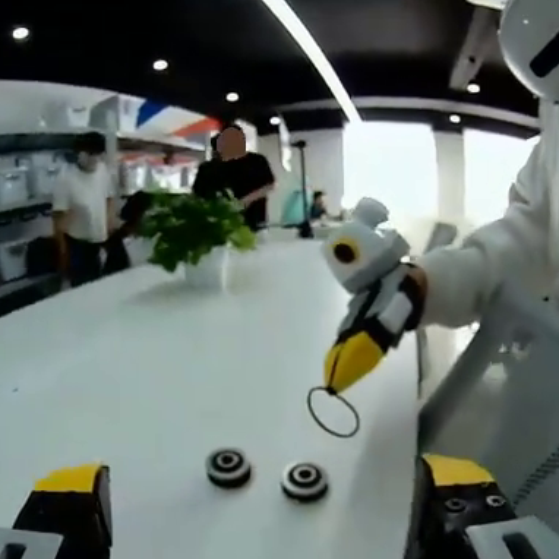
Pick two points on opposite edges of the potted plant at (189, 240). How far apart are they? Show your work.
Real size: about 32.0 cm
Edge pixels: (146, 238), (254, 243)
Apparent size = sqrt((254 - 146)^2 + (243 - 238)^2) = 108 px
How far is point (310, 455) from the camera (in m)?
0.299
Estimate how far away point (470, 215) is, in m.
3.947
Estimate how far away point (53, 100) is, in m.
1.820
